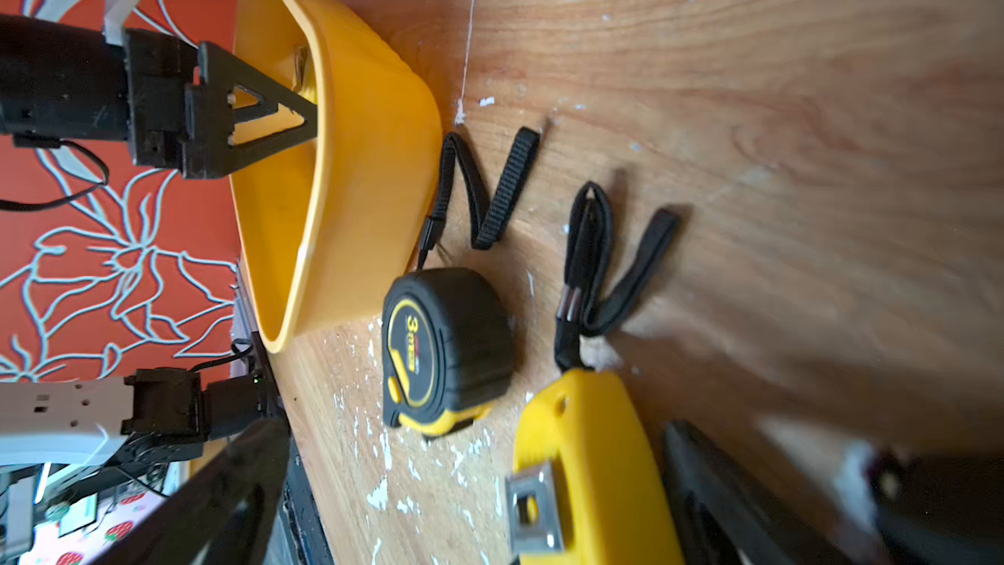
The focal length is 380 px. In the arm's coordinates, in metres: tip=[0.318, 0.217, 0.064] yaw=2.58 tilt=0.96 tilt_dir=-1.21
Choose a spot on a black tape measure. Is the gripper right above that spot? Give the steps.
Black tape measure: pixel (450, 352)
Going straight down, the gripper lands at: (528, 423)
Offset right in the picture ≈ -0.035 m
Offset up in the picture ≈ 0.011 m
Picture right, in the arm's axes = (cos(yaw), sin(yaw)) = (cos(2.58), sin(2.58)) = (-0.846, 0.533)
Picture up, in the arm's axes = (-sin(yaw), cos(yaw)) = (-0.533, -0.846)
Move = offset right * picture right + offset up * picture up = -0.035 * (-0.846, 0.533) + 0.011 * (-0.533, -0.846) = (0.024, -0.028) m
Goal = tip + move = (0.318, 0.217) + (0.024, -0.028) = (0.342, 0.189) m
Distance to move = sqrt(0.024^2 + (-0.028)^2) = 0.037 m
Lined up (within 0.02 m)? 0.037 >= 0.02, so no
